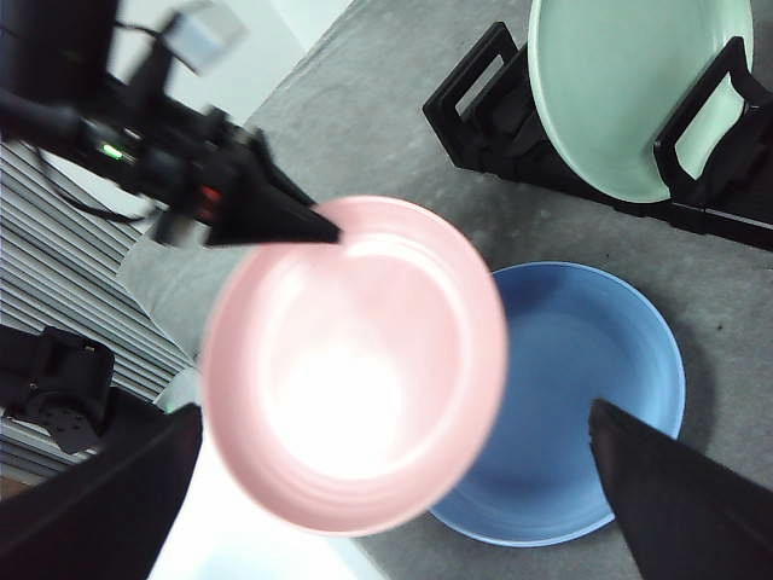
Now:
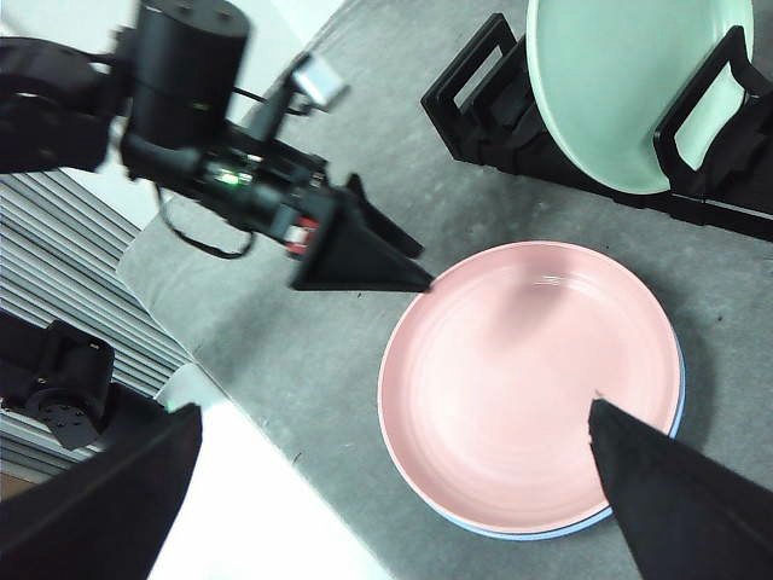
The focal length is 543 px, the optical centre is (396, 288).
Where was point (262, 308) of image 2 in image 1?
hidden
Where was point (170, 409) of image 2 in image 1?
[169, 410]
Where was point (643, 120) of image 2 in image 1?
[643, 128]
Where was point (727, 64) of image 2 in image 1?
[727, 74]
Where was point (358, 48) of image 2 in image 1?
[360, 55]
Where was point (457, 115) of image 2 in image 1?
[458, 122]
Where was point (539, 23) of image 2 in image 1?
[540, 33]
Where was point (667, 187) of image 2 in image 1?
[667, 196]
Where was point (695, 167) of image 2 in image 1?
[695, 176]
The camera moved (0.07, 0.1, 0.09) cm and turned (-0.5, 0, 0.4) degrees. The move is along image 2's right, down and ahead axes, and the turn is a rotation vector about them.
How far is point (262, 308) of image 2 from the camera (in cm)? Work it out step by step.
In image 1: hidden, so can't triangulate
Depth by eye ≈ 59.3 cm
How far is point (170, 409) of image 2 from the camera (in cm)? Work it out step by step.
In image 1: (169, 410)
Lens distortion: small
Corrected for the turn = (169, 410) rotated by (0.5, 0, -0.4) degrees = (170, 407)
Parallax in y = 407 − 409 = -2 px, too small to triangulate
Depth by eye ≈ 58.2 cm
